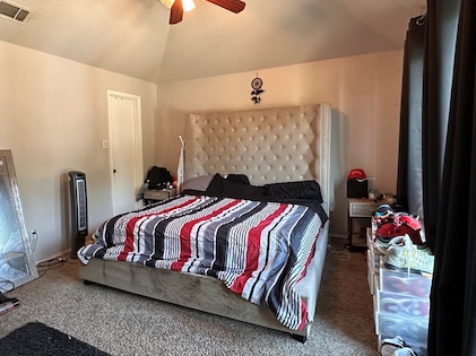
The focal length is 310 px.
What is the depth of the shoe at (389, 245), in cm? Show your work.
Edges: (372, 246), (410, 243)
Real size across the view ≈ 26.9 cm
Size in the image = √((410 − 372)² + (246 − 243)²) = 38 px
Depth = focal length × real size / size in the image = 310 × 26.9 / 38 = 219.4 cm
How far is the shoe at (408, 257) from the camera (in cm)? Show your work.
Edges: (385, 250), (434, 259)
Real size across the view ≈ 31.7 cm
Size in the image = √((434 − 385)² + (259 − 250)²) = 50 px
Depth = focal length × real size / size in the image = 310 × 31.7 / 50 = 196.5 cm
